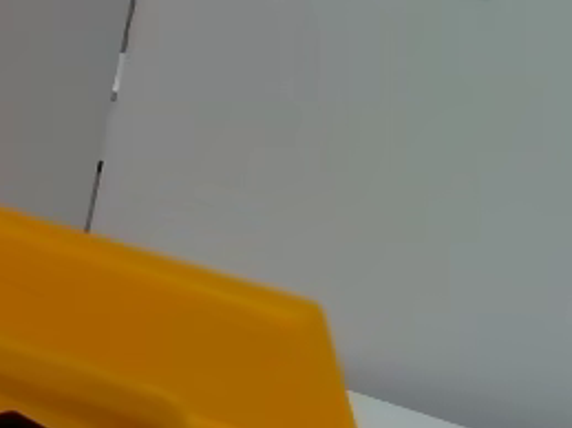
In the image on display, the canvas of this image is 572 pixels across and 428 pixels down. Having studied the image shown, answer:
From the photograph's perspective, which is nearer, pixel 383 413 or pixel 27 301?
pixel 27 301

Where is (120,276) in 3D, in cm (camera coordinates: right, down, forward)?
(-6.8, 2.6, 56.4)

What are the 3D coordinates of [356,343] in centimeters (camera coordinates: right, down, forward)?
(4.3, 7.9, 82.5)

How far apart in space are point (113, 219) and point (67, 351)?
268mm

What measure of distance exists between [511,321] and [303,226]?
0.451 ft

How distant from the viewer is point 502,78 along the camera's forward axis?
2.541 feet

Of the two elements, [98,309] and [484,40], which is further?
[484,40]

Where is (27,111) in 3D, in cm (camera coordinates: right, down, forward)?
(-13.9, -5.6, 74.0)

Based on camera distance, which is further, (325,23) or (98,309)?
(325,23)

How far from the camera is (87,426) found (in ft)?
1.435

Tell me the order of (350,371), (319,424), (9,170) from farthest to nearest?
(350,371) > (9,170) > (319,424)

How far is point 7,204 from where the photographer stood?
0.747 metres

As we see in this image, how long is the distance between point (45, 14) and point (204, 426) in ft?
0.898

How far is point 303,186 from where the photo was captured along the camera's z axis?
0.811 m

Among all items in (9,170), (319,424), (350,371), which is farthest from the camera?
(350,371)

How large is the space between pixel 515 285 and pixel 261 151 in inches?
6.79

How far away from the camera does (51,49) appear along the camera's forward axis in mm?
745

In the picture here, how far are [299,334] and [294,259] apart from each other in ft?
0.919

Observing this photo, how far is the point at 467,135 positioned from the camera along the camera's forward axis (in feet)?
2.577

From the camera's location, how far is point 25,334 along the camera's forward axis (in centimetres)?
57.9

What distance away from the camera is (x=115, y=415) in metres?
0.430

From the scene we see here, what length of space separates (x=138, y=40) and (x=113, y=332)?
287mm

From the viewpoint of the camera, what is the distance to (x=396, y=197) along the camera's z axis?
2.629 ft
